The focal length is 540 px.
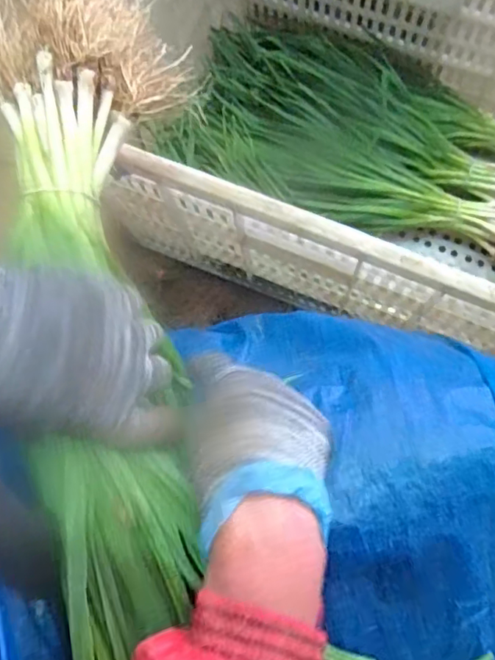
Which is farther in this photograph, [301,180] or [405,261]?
[301,180]

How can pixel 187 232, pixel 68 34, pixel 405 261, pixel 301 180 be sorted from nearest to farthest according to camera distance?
pixel 68 34 → pixel 405 261 → pixel 187 232 → pixel 301 180

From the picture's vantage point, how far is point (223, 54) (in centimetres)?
85.4

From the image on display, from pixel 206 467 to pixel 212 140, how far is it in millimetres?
646

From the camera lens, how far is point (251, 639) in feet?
0.727

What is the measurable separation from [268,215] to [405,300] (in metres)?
0.198

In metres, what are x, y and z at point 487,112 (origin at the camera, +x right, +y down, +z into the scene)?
(0.378, -0.344, 0.802)

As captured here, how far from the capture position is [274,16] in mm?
831

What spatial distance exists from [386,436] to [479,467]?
6.0cm

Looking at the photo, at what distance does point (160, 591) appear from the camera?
0.888 ft

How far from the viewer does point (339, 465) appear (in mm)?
350

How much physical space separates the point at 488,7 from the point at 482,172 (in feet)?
0.725

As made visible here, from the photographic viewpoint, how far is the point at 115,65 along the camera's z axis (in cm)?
33.9

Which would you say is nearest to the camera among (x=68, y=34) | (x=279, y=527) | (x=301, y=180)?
(x=279, y=527)

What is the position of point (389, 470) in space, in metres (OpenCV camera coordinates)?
(0.090, 0.087, 0.344)

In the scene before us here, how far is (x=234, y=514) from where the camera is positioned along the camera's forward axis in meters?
0.246

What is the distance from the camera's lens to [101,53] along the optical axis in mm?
329

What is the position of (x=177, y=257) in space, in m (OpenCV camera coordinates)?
(-0.106, -0.112, 0.828)

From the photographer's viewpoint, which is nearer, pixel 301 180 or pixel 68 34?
pixel 68 34

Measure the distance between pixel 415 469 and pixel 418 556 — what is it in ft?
0.178

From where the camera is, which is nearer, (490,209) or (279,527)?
(279,527)

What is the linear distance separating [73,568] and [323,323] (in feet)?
0.898

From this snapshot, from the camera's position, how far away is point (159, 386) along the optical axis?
295 millimetres
